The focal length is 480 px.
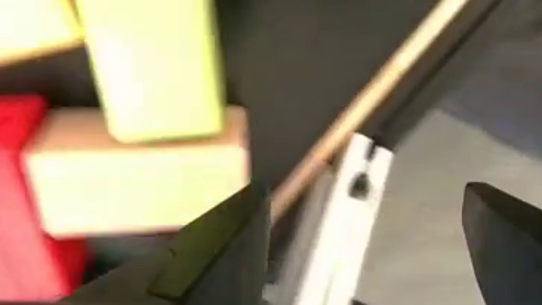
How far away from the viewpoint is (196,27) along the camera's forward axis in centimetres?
12.0

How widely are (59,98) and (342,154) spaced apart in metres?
0.099

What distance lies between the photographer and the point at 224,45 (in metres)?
0.155

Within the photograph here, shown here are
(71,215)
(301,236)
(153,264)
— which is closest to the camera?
(153,264)

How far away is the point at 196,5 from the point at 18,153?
0.065 m

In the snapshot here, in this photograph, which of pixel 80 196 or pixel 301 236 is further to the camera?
pixel 301 236

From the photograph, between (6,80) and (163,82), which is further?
(6,80)

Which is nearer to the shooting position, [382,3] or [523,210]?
[523,210]

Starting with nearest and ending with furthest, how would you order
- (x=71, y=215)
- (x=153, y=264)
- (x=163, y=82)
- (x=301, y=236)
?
(x=153, y=264), (x=163, y=82), (x=71, y=215), (x=301, y=236)

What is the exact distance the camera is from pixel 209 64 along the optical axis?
0.416 feet

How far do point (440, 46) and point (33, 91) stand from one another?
0.445 ft

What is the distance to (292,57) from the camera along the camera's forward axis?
16.1 cm

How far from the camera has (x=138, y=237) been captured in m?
0.187

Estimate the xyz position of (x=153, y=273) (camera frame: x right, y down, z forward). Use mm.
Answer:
(-16, 16, 68)

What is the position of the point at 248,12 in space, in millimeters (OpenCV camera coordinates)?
(-7, -44, 151)

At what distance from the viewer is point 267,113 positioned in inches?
6.84

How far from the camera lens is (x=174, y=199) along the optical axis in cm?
15.1

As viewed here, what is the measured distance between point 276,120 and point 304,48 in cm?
3.0

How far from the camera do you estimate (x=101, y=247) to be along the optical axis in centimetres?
18.8

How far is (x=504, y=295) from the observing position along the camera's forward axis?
0.084 metres

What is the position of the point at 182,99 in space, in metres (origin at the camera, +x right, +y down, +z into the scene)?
(-0.023, -0.014, 0.131)

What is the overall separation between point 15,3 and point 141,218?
7.0 cm

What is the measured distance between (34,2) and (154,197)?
0.063 meters
